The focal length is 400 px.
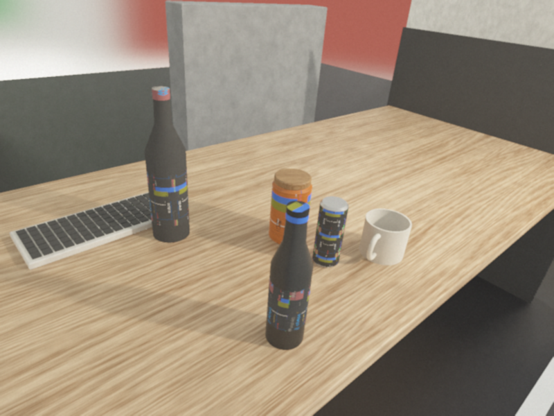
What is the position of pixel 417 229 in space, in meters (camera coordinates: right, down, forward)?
(0.327, 0.051, 0.922)

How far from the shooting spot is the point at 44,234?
2.554 feet

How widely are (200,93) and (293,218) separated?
1542mm

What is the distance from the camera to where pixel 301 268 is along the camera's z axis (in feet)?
1.73

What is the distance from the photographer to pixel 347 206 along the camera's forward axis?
2.374ft

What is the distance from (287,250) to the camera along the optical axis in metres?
0.52

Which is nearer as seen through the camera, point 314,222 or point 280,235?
point 280,235

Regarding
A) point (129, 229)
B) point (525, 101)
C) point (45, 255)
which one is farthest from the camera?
point (525, 101)

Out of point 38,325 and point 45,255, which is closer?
point 38,325

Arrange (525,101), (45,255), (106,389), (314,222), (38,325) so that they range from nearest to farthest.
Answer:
(106,389), (38,325), (45,255), (314,222), (525,101)

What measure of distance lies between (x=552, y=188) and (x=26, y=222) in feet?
4.55

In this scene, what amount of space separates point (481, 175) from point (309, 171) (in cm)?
53.9

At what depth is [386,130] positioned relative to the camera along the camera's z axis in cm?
154.8

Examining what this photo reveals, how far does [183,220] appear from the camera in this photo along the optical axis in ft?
2.63

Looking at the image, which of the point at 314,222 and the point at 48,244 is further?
the point at 314,222

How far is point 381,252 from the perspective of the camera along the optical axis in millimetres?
783

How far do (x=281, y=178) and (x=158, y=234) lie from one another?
0.27 m

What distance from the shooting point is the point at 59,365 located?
54.8 cm

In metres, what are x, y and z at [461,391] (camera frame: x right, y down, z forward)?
(0.587, 0.582, 1.265)

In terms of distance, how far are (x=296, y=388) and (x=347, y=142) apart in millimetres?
1009

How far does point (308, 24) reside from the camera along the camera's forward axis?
215.2cm

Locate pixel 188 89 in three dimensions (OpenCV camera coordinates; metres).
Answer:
(-0.410, -0.547, 1.834)

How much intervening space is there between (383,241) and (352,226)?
0.495ft
